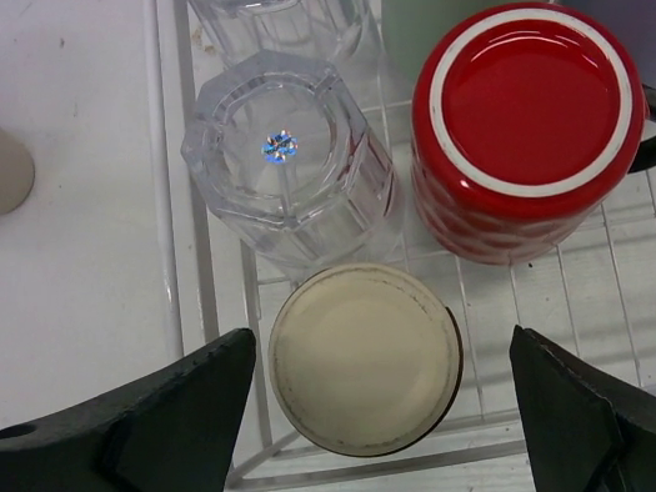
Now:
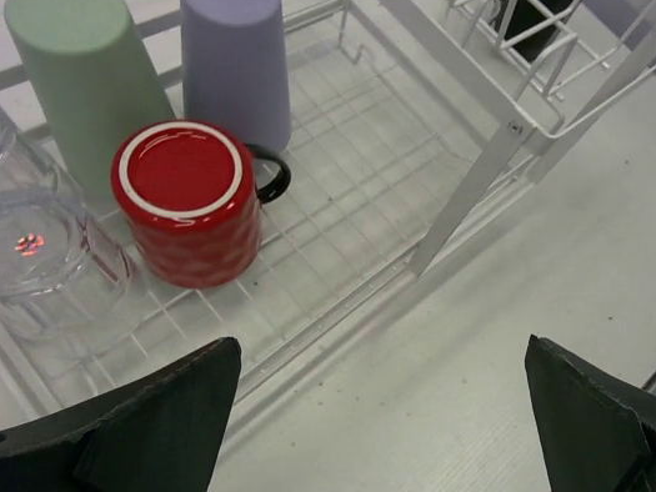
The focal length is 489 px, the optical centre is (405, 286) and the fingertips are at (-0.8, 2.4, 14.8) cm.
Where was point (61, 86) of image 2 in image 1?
out of view
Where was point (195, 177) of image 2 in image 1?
[543, 128]
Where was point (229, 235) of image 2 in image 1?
[541, 233]
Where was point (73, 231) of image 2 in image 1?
[336, 150]
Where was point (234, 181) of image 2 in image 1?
[599, 159]
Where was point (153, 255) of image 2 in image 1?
[425, 202]
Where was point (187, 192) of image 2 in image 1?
[518, 148]
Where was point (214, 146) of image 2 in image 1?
[598, 81]
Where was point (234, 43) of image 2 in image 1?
out of view
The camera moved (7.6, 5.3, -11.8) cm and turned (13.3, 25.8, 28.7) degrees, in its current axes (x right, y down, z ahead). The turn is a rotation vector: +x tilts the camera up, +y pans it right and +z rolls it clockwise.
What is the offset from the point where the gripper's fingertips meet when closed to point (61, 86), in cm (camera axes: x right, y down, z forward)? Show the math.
Match in image 1: out of view, so can't triangulate
Depth by eye ≈ 27.1 cm
Right of the camera ≈ -19.3 cm
Down from the camera ≈ -11.2 cm
From the fingertips = (right, down, depth) - fingertips = (-19.3, -11.2, 27.1) - (-0.8, 2.4, 14.8) = (-18.5, -13.6, 12.3) cm
Between the fingers? no
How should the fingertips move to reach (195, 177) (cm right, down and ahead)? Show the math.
Match in image 1: (543, 128)
Lens distortion: small
Without the rotation = (543, 128) rotated by (-13.3, -25.8, -28.7) degrees = (264, 253)
Shift in y = 253 - 177 = 76 px
Pixels from centre = 253 - 286 = -33 px
Depth = (focal length · move down - pixels from centre · move ahead) / shift = (489 · 5.3 - (-33) · (-11.8)) / 76 = (2591.7 - 389.4) / 76 = 2202.3 / 76 = 29.0 cm
Right of the camera = (x - centre x) · depth / focal length = (195 - 405) · 29.0 / 489 = -12.5 cm
Down from the camera = (y - centre y) · depth / focal length = (177 - 286) · 29.0 / 489 = -6.5 cm
From the fingertips = (right, down, depth) - fingertips = (-12.5, -6.5, 29.0) - (-0.8, 2.4, 14.8) = (-11.7, -8.9, 14.2) cm
Between the fingers? no
